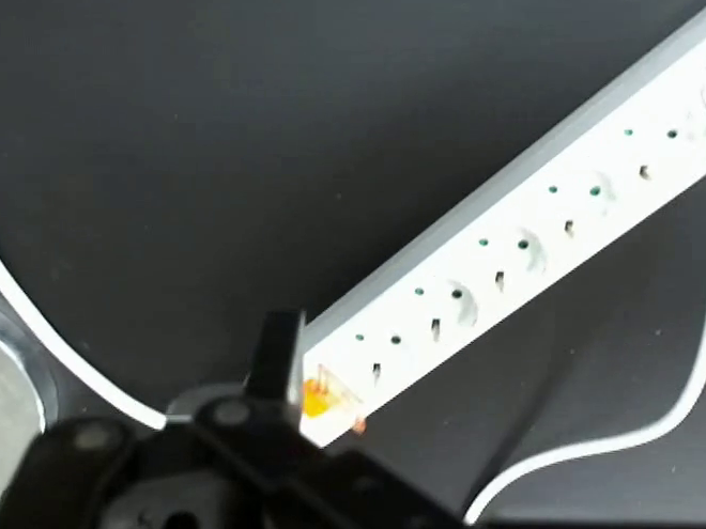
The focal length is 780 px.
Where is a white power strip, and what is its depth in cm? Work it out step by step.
Location: (630, 148)
Opposite edges: (508, 164), (579, 263)
Size in pixels = sqrt((579 - 508)**2 + (263 - 164)**2) = 122 px
Real size ~ 5.8 cm
Depth = focal length * real size / size in pixels = 780 * 5.8 / 122 = 37.1 cm
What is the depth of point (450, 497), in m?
0.482
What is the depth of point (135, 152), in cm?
40.2
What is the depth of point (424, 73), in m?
0.369
